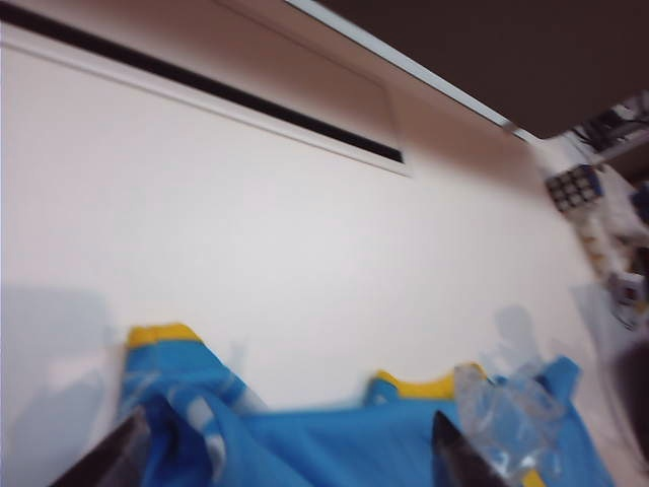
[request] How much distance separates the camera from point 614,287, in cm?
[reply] 75.9 cm
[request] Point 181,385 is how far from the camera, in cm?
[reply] 18.2 cm
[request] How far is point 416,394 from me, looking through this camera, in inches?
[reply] 12.8 in
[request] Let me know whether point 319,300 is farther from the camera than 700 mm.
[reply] no
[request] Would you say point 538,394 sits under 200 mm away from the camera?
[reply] no
